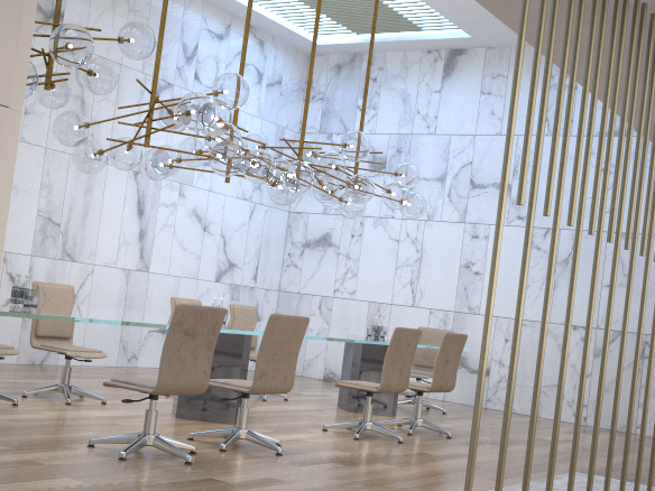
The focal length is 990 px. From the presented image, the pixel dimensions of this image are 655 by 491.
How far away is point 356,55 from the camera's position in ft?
50.1

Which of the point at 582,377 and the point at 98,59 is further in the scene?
the point at 98,59

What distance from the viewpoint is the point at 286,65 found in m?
15.2

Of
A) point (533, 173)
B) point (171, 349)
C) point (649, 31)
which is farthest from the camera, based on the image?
point (171, 349)

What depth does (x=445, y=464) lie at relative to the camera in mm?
7612

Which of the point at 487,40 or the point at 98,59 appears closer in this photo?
the point at 98,59

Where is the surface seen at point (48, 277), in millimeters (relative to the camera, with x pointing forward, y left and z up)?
(11535, 3257, -374)

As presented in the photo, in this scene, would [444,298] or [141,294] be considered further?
[444,298]

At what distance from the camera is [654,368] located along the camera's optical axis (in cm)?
1239

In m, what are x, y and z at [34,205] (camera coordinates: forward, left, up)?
(11.28, 3.35, 0.45)

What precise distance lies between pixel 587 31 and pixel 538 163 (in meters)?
1.75

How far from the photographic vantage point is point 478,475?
23.8 feet

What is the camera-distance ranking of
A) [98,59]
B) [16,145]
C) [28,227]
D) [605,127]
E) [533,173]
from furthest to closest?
[28,227], [98,59], [605,127], [533,173], [16,145]

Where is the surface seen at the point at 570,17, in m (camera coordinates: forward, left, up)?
(3.34, -0.80, 0.76)

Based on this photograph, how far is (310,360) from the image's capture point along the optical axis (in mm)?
15045

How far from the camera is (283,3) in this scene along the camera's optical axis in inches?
560

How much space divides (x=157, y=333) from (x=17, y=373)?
3132 mm

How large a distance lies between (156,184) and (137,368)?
94.7 inches

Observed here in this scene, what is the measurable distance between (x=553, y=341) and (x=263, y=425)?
575 cm

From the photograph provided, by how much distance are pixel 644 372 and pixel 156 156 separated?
23.5 feet

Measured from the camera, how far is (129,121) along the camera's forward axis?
12479 mm

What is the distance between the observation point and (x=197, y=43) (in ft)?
44.2

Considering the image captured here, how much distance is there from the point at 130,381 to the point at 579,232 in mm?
3550
